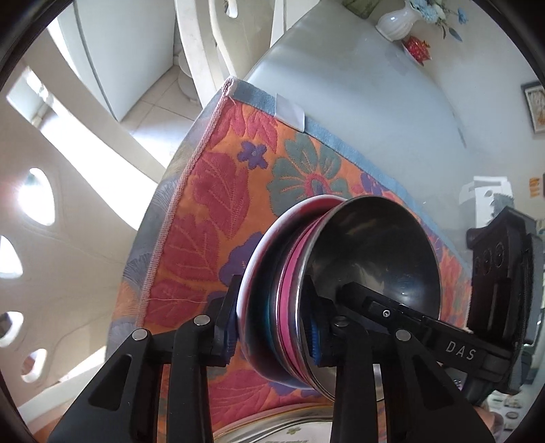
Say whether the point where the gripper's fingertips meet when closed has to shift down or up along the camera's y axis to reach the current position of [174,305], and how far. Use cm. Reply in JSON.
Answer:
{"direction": "down", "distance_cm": 2.5}

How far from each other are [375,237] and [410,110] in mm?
398

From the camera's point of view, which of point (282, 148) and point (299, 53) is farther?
point (299, 53)

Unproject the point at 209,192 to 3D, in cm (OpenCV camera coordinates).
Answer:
(-4.7, -2.8, 15.7)

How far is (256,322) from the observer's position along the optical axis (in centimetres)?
9.7

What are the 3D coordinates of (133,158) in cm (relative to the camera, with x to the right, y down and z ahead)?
(-15.5, -7.9, 19.2)

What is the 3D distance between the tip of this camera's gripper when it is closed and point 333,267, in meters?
0.049

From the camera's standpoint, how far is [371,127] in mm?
255

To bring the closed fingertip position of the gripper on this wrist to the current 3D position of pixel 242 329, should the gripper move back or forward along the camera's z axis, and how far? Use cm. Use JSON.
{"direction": "back", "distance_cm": 4.0}

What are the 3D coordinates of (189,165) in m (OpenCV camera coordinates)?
(-0.065, -0.051, 0.155)

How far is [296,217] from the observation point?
110mm

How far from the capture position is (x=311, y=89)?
0.223 metres

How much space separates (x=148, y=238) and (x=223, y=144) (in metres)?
0.100

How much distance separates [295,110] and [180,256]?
0.182 m

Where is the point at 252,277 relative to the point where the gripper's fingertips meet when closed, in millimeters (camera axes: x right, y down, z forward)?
(-8, -11, -32)

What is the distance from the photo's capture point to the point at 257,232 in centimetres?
17.0

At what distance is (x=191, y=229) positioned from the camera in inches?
5.91

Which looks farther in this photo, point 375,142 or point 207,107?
point 375,142

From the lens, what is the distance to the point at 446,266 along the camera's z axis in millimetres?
303

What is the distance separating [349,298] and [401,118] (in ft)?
1.186

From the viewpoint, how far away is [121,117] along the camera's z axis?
72.0cm

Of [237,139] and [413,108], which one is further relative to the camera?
[413,108]

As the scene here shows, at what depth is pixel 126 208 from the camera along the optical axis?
219mm

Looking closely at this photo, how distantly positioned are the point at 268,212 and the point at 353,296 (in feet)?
0.311

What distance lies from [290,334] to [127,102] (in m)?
1.116

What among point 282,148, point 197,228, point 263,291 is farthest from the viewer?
point 282,148

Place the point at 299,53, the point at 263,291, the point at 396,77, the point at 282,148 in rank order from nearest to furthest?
the point at 263,291
the point at 282,148
the point at 299,53
the point at 396,77
